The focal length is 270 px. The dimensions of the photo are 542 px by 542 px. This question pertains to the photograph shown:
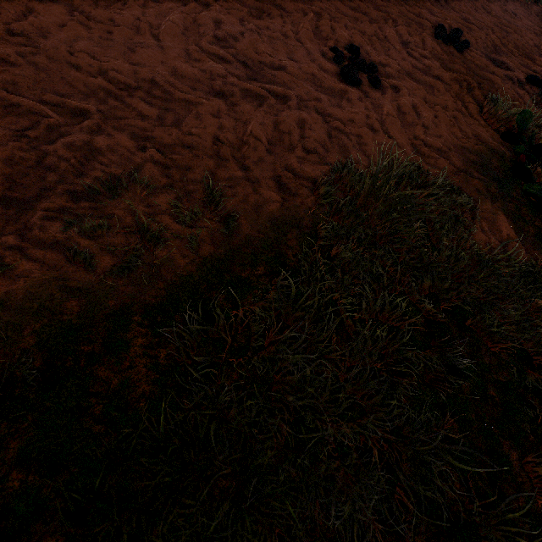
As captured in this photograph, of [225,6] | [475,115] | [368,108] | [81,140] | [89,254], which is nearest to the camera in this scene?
[89,254]

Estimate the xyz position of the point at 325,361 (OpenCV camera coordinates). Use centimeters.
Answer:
(22, 37, 111)

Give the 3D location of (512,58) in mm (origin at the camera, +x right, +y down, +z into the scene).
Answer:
(3924, -3443, 4398)

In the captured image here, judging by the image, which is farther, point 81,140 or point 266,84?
point 266,84

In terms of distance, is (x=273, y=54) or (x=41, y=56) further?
(x=273, y=54)

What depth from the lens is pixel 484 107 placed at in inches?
115

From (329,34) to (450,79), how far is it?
156cm

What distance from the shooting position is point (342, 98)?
2.38m

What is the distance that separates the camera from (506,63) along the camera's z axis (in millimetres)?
4145

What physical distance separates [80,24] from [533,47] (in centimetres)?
751

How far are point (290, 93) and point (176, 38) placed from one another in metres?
1.01

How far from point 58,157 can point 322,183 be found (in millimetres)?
1389

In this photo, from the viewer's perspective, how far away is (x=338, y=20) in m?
3.21

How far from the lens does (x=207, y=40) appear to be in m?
2.24

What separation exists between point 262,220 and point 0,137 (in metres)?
1.33

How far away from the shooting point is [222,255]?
1.31 metres

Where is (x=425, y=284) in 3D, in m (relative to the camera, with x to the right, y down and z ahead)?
(0.83, 0.07, 1.46)

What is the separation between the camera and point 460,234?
1.80m

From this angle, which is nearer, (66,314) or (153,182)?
(66,314)

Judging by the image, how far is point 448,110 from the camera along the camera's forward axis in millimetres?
2801

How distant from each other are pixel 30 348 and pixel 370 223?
5.36 feet

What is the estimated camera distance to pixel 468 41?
4.17 m

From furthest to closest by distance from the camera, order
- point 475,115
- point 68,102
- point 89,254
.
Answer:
point 475,115 > point 68,102 > point 89,254
